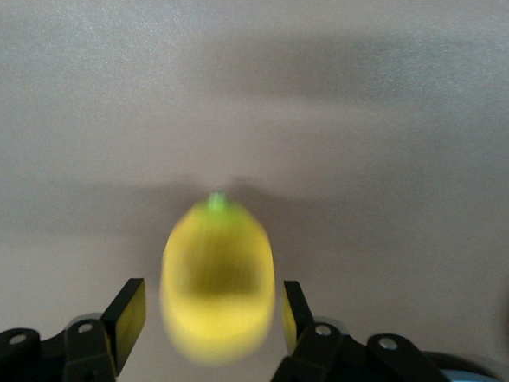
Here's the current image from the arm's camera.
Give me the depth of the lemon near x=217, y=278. The camera is 16.0 cm from the lemon near x=217, y=278.
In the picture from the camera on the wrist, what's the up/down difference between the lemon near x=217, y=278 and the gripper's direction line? You need 1.5 cm up.
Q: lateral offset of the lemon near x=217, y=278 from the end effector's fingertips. Just about 0.2 cm right.
